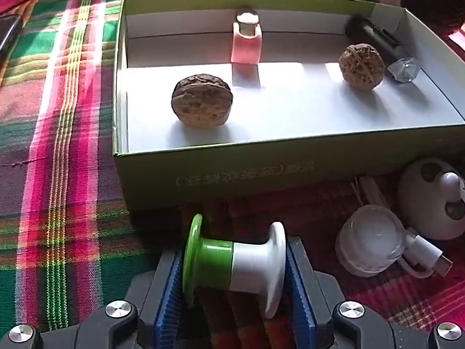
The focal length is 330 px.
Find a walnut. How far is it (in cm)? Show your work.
Position in the image: (202, 98)
Edge pixels: (171, 101), (232, 101)
Span in the image = 232 - 171 = 61 px
Actual span ~ 2.9 cm
Distance from the camera = focal length * actual span / span in the image = 330 * 2.9 / 61 = 15.7 cm
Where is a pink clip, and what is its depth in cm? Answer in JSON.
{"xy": [247, 45], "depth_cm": 19.6}
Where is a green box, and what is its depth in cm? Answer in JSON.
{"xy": [298, 125], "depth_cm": 17.9}
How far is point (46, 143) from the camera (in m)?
0.153
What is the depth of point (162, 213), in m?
0.136
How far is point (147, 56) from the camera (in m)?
0.205
